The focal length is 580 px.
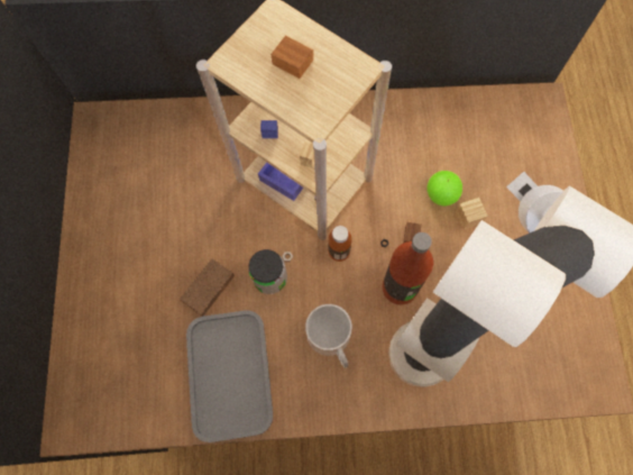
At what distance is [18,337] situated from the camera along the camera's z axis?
1057mm

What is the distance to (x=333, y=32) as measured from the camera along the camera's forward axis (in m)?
1.218

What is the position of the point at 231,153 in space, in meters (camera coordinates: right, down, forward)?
(-0.167, -0.166, 1.152)

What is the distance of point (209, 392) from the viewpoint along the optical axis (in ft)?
3.727

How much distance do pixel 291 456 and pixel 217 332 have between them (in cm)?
96.0

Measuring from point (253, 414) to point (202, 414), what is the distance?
9.7cm

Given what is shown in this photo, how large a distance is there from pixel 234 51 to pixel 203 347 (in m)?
0.579

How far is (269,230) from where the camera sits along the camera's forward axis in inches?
49.06

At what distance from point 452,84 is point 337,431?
2.847 feet

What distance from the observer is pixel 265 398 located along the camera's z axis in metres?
1.130

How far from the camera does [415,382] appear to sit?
3.614 ft

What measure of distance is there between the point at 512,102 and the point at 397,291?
576mm

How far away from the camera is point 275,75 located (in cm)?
89.1

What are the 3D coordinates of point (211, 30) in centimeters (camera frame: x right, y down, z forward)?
(-21.5, -42.5, 120.3)

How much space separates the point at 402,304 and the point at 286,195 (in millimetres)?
339

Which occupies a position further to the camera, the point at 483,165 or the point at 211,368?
the point at 483,165

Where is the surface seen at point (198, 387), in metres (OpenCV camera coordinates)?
(-0.230, 0.293, 1.139)

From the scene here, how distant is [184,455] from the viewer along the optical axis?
1.964 metres

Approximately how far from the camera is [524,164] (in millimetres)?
1287
